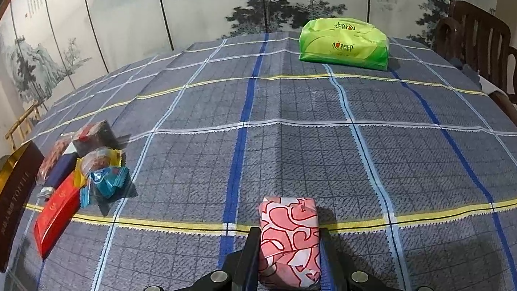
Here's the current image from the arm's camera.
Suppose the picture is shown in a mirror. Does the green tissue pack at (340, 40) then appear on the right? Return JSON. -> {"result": "no"}
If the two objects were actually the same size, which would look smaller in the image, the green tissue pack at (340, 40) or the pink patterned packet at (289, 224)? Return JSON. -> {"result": "the green tissue pack"}
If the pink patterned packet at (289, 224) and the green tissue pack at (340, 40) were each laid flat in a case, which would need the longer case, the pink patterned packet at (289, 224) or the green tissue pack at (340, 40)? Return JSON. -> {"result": "the green tissue pack"}
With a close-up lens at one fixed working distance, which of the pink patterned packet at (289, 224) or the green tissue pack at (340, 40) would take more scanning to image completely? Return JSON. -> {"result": "the green tissue pack"}
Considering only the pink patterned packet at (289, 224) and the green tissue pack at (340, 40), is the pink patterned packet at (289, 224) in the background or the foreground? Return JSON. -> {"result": "the foreground"}
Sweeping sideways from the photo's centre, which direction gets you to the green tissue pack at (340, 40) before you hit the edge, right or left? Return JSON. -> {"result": "right"}
